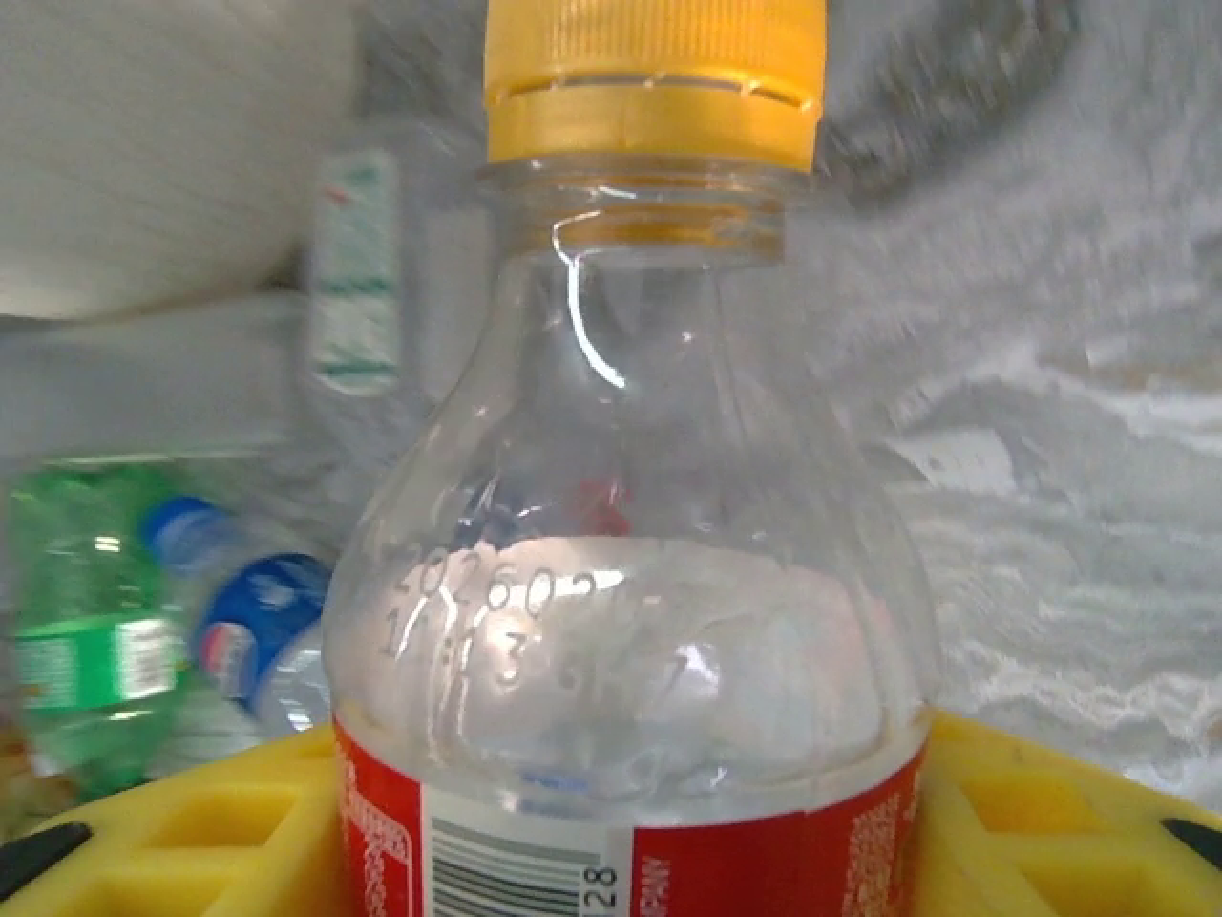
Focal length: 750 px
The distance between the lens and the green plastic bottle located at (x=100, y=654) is 301 mm.
